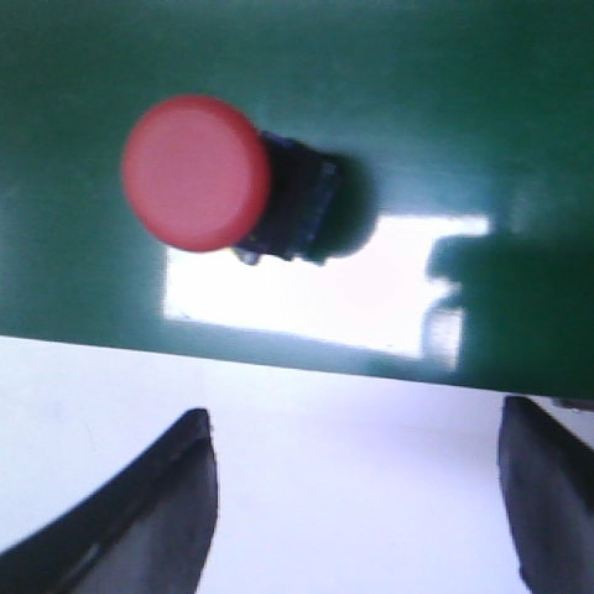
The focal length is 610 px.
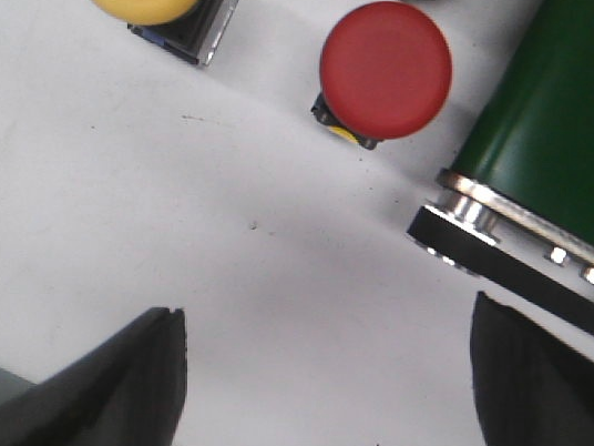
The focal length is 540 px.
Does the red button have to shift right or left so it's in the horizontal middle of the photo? left
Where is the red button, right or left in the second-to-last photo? left
